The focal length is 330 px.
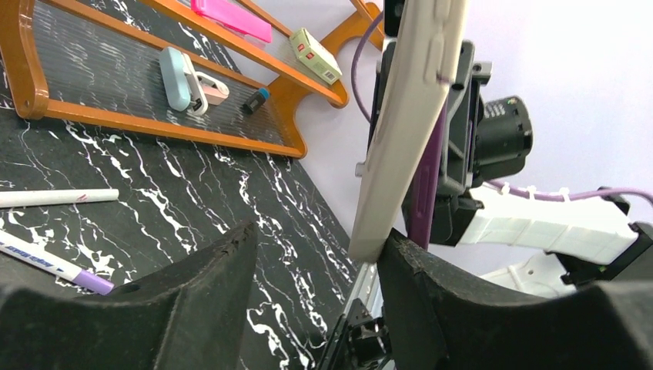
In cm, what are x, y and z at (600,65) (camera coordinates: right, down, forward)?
(47.8, -20.9, 56.1)

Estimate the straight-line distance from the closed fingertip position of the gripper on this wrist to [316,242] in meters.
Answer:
0.500

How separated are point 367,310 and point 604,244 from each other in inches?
16.13

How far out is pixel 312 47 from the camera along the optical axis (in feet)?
1.908

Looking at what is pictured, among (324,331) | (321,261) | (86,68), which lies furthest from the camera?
(321,261)

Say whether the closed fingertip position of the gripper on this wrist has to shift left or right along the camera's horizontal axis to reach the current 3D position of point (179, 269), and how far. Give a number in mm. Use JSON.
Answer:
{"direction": "left", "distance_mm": 36}

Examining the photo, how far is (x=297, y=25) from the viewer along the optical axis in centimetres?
71.4

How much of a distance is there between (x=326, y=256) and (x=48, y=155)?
1.512 feet

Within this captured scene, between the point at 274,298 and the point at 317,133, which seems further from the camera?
the point at 317,133

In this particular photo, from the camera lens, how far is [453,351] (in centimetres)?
6.3

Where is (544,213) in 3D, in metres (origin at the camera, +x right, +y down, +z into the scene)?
(0.236, 0.026, 0.347)

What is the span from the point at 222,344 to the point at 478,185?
0.294 meters

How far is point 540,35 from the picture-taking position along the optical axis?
1.895ft

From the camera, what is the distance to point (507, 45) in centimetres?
59.7

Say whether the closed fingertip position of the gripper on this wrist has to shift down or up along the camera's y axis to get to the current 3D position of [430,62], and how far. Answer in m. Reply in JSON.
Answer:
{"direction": "up", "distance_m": 0.050}

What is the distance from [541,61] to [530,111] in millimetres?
88

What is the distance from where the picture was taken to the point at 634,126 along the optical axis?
22.37 inches

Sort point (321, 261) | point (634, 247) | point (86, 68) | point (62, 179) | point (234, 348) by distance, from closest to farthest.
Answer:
1. point (234, 348)
2. point (62, 179)
3. point (634, 247)
4. point (86, 68)
5. point (321, 261)

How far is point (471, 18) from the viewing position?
0.604 meters

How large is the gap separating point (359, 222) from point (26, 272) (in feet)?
0.942

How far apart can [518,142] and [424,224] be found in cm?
20.9

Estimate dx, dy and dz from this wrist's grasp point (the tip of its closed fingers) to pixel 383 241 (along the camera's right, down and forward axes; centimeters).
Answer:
(2.5, 0.2, -2.8)

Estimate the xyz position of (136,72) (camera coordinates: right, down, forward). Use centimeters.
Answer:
(-25.6, -16.1, 45.9)

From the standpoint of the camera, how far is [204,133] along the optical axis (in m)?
0.490

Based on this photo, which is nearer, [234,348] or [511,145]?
[234,348]

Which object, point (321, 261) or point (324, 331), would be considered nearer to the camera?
point (324, 331)

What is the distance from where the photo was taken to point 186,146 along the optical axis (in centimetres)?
47.9
